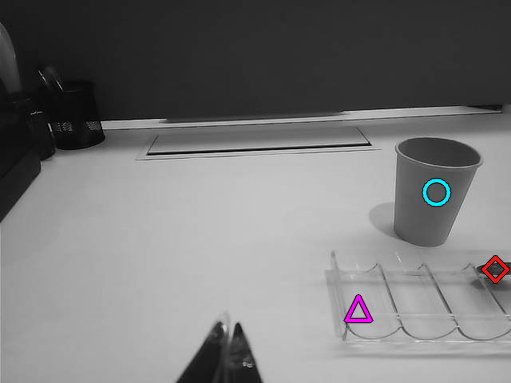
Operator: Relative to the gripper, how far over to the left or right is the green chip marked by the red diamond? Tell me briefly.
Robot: Looks like 8.2 inches right.
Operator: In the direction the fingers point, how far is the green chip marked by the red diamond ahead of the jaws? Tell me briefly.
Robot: Roughly 7.1 inches.
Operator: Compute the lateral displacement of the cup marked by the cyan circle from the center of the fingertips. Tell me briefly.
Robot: Best guess: 6.6 inches right.
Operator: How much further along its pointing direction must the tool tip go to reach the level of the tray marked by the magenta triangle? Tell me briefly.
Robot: Around 5.9 inches forward.
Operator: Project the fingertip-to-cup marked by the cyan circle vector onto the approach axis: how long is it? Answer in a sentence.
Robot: I'd say 9.1 inches.
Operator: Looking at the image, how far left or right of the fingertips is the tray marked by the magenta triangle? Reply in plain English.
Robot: 3.4 inches right to line up with the tray marked by the magenta triangle.
